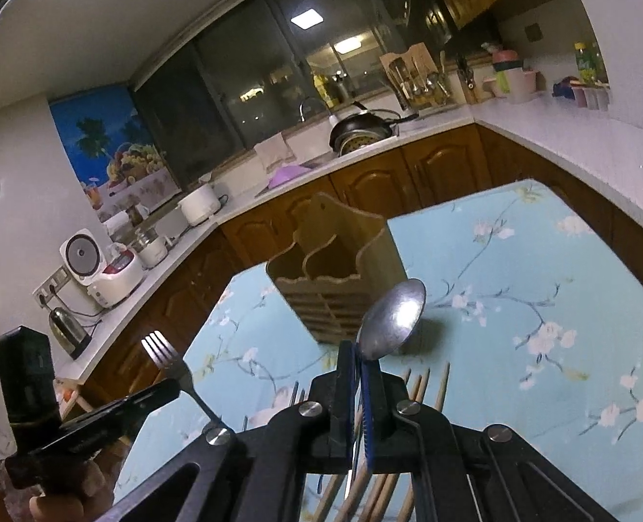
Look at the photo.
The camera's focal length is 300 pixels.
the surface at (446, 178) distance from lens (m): 1.22
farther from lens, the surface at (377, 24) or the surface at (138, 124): surface at (138, 124)
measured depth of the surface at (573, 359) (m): 0.19
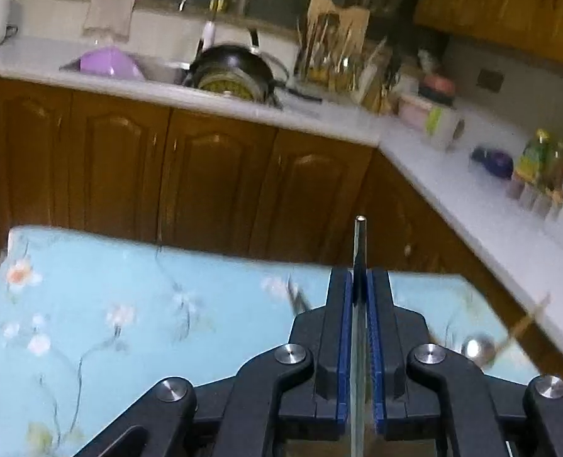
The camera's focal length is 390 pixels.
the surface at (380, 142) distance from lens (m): 1.27
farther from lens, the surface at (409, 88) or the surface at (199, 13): surface at (409, 88)
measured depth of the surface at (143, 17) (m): 1.42
